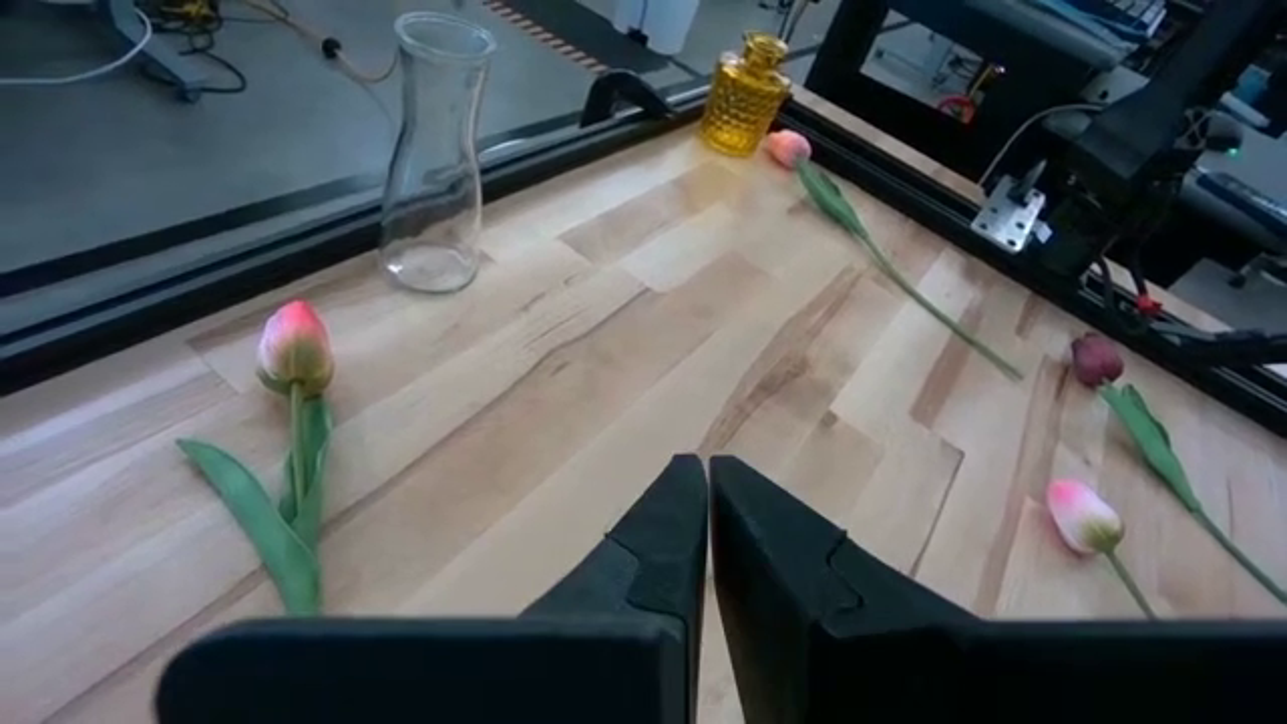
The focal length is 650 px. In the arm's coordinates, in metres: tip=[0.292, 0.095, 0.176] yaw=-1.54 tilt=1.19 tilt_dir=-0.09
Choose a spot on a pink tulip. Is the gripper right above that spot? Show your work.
Pink tulip: pixel (296, 363)
Where the gripper would land: below the image
Offset right in the image ~ -0.131 m
Offset up in the image ~ 0.150 m
Image right, in the arm's axes = (cos(yaw), sin(yaw)) = (cos(-1.54), sin(-1.54)) = (0.031, -1.000)
Image up, in the arm's axes = (-sin(yaw), cos(yaw)) = (1.000, 0.031)
Move = offset right * image right + offset up * image up = -0.131 * (0.031, -1.000) + 0.150 * (1.000, 0.031) = (0.146, 0.136) m
Goal = tip + move = (0.292, 0.095) + (0.146, 0.136) = (0.438, 0.231) m
Length of the move = sqrt(0.146**2 + 0.136**2) = 0.200 m
Lined up (within 0.02 m)? 0.200 >= 0.02, so no
